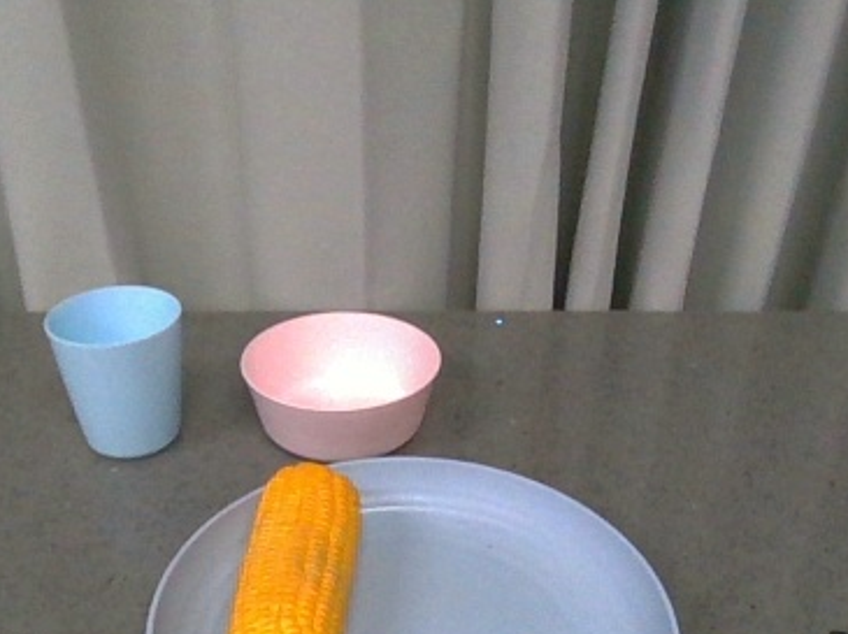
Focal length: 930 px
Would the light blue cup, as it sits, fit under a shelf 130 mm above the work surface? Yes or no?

Yes

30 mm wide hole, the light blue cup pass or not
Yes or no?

No

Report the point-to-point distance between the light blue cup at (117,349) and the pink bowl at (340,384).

159 mm

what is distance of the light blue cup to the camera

499 mm

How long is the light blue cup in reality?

103 mm

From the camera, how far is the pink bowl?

603 mm

